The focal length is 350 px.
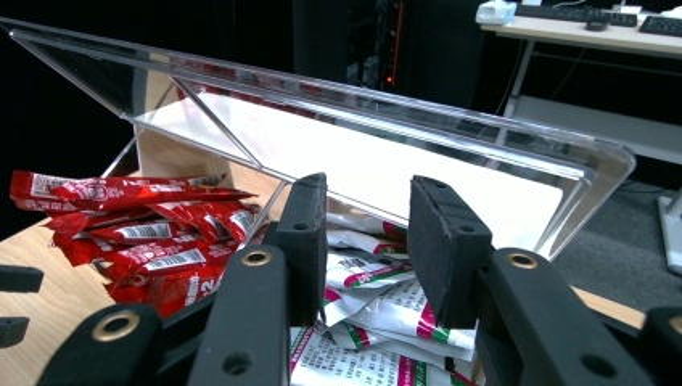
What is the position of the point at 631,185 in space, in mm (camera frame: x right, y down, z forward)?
(1406, -40, 1668)

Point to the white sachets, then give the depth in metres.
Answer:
(378, 309), 0.163 metres

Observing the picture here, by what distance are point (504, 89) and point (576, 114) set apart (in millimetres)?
406

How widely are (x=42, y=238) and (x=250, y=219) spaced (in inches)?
19.88

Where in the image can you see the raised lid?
[386, 119]

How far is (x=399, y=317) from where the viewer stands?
15.8 cm

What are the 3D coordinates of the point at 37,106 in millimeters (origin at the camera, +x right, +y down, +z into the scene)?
(-723, -209, 829)

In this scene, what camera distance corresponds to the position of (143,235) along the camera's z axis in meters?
0.196

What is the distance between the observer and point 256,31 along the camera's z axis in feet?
4.129

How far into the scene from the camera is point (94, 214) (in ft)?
0.668

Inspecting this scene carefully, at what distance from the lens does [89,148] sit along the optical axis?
950mm

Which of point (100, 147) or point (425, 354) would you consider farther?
point (100, 147)

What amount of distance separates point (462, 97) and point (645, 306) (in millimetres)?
1001

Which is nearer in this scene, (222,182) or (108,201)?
(108,201)

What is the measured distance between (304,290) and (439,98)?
1754mm

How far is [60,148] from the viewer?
2.928 feet

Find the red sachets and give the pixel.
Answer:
[137, 229]

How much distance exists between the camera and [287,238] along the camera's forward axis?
0.076 m

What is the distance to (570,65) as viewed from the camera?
158.7cm

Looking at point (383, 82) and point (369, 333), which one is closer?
point (369, 333)
